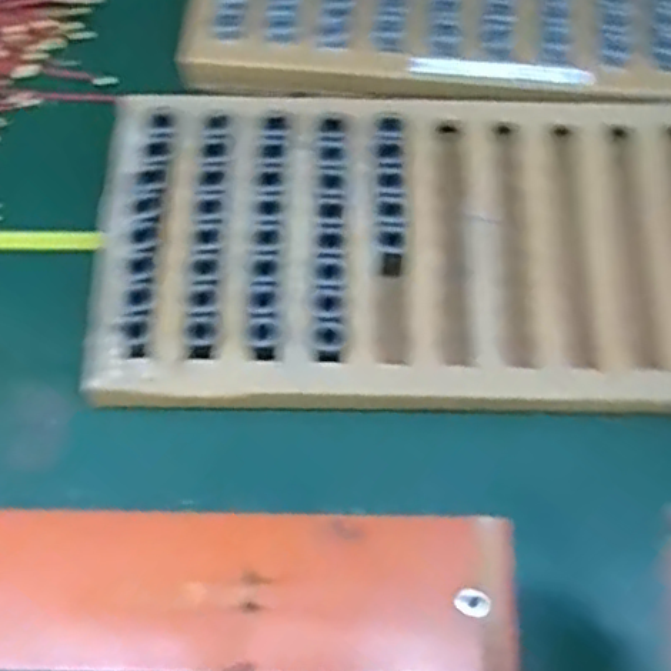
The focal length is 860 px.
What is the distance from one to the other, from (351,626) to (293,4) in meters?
0.348

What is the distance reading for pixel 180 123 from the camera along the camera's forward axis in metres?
0.469

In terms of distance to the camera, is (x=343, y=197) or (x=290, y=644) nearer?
(x=290, y=644)

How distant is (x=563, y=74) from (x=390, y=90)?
0.098 metres

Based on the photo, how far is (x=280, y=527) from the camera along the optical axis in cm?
40.1

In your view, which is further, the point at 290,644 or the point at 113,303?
the point at 113,303

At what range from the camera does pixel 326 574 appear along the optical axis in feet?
1.304

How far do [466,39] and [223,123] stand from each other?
0.147 meters

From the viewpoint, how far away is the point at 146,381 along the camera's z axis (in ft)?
1.379

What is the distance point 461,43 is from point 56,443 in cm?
31.3

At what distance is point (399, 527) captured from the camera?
40.5 centimetres

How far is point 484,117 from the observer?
48.1 centimetres

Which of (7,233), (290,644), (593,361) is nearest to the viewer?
(290,644)

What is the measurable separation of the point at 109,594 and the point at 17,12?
35.9cm

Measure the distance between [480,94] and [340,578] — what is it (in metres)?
0.274

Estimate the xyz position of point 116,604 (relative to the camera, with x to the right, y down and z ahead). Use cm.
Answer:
(-10.1, 12.4, 39.4)

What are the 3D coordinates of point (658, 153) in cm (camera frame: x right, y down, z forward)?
(17.8, -10.0, 47.7)

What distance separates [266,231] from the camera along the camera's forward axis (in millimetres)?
443

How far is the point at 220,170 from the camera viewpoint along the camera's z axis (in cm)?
45.8

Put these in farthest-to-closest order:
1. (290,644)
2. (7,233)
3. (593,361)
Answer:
(7,233) → (593,361) → (290,644)

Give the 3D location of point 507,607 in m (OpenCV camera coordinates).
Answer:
(0.079, 0.124, 0.392)

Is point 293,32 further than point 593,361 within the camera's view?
Yes

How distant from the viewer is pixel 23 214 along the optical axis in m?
0.484
